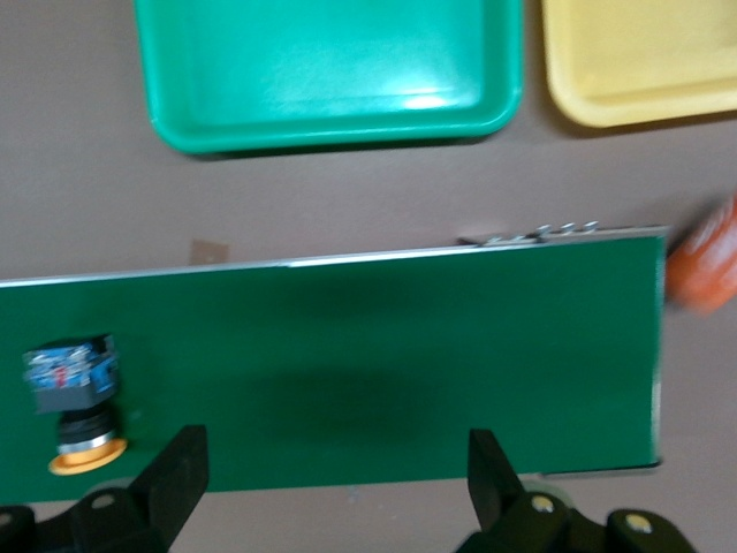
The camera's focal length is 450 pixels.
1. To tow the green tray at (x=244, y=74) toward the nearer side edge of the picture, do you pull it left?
yes
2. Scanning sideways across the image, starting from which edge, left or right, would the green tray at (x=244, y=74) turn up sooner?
left
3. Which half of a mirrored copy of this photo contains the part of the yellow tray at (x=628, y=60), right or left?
left
